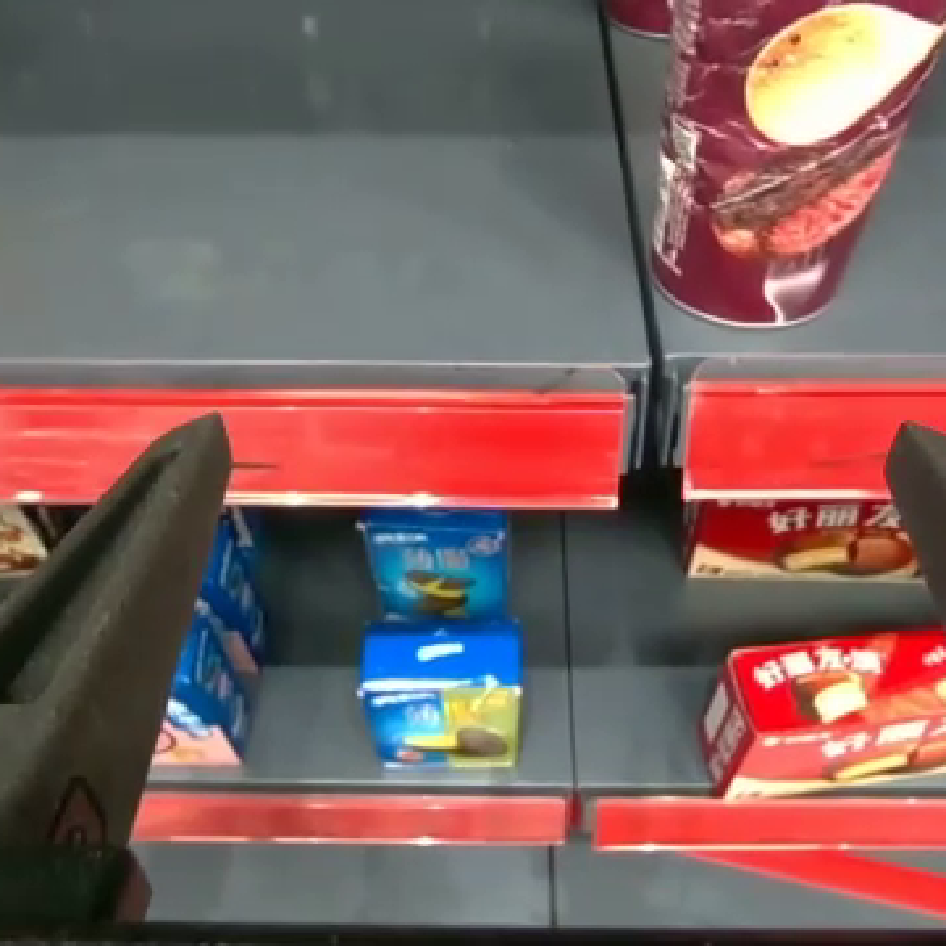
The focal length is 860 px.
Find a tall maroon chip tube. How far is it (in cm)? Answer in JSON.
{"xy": [797, 77], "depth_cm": 22.0}
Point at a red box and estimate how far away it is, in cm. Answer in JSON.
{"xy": [842, 710], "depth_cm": 51.4}
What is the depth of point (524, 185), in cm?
32.9
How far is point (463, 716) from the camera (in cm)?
52.9
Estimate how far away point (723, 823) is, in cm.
59.0
